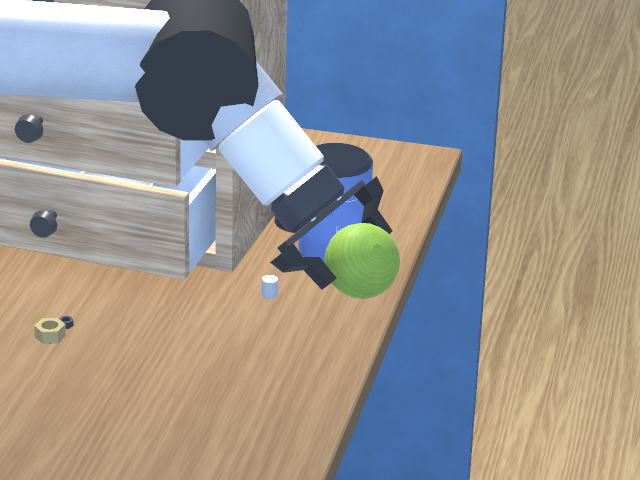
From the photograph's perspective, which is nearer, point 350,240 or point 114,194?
point 350,240

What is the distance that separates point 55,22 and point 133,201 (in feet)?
1.18

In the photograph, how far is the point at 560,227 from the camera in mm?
3545

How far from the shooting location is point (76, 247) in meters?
2.02

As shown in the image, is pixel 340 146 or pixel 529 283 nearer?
pixel 340 146

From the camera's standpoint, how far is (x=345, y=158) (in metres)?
2.04

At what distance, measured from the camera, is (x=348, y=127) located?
256.6 centimetres

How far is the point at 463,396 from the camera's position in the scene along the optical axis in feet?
8.91

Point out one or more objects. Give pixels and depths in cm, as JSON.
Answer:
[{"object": "nut", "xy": [50, 330], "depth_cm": 191.5}]

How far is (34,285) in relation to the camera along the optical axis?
201.6 cm

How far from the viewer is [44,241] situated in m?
2.03

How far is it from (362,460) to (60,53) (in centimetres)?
128.3

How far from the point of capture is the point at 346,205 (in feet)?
6.66

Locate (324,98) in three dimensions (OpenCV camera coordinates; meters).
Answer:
(0.006, -0.181, 2.555)

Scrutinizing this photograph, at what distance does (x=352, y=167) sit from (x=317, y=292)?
5.16 inches

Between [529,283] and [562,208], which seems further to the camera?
[562,208]

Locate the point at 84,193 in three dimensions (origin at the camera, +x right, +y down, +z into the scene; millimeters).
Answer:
(-234, -46, 1985)

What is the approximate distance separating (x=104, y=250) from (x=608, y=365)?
1335mm
